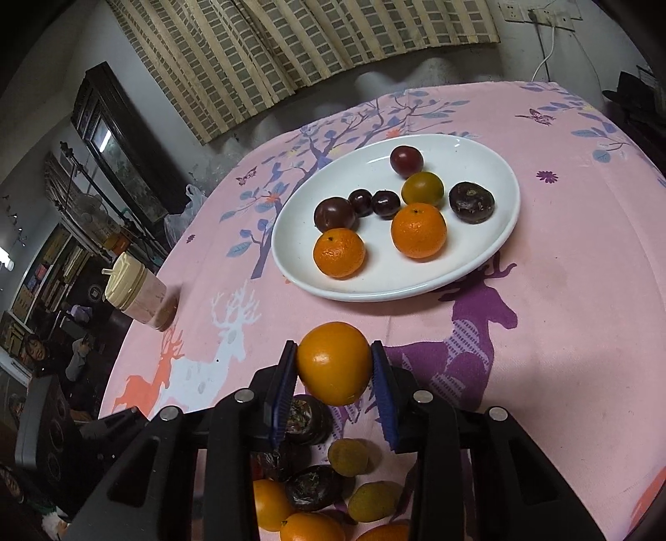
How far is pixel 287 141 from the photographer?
1.858 ft

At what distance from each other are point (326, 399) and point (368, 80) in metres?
1.09

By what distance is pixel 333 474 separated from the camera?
0.12 metres

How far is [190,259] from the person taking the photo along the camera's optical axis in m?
0.42

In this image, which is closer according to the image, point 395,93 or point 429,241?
point 429,241

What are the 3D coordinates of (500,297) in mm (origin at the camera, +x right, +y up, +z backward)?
(118, -10, -156)

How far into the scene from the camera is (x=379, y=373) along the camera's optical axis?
96 millimetres

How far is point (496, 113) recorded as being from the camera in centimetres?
29.5

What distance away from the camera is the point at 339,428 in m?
0.16

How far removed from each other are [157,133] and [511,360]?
1.85m

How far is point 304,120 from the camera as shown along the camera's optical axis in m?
0.98

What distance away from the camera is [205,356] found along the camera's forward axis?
0.26m

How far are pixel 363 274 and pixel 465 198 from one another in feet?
0.37

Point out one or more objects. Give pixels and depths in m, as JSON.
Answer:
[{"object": "round glossy orange", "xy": [334, 363], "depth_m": 0.103}]

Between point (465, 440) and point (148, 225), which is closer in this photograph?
point (465, 440)

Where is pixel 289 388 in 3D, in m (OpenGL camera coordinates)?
(-0.018, -0.042, -0.094)

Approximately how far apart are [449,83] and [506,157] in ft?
2.64

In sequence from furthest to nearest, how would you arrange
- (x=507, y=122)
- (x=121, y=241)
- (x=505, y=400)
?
(x=121, y=241), (x=507, y=122), (x=505, y=400)
